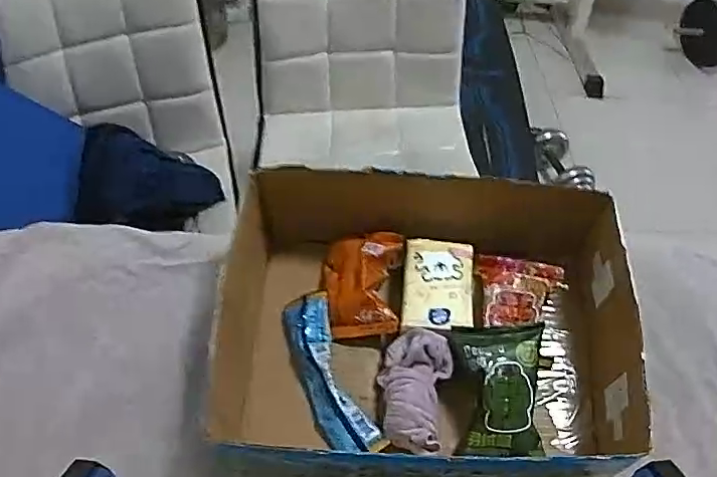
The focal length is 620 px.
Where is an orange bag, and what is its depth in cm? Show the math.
Location: (360, 284)
Edges: (358, 340), (364, 235)
Size in the image = √((364 − 358)² + (340 − 235)²) = 105 px
True size ≈ 10.2 cm
Distance = focal length × true size ÷ size in the image = 620 × 10.2 ÷ 105 = 60.2 cm
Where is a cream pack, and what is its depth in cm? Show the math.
Location: (437, 284)
Edges: (402, 282), (475, 285)
Size in the image = √((475 − 402)² + (285 − 282)²) = 73 px
True size ≈ 6.7 cm
Distance = focal length × true size ÷ size in the image = 620 × 6.7 ÷ 73 = 56.9 cm
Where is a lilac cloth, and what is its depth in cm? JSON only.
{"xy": [414, 390], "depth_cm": 51.2}
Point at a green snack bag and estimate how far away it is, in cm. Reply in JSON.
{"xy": [501, 395], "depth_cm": 51.4}
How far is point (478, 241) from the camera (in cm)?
62.8
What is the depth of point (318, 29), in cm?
109.8
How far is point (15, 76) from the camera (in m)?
0.916
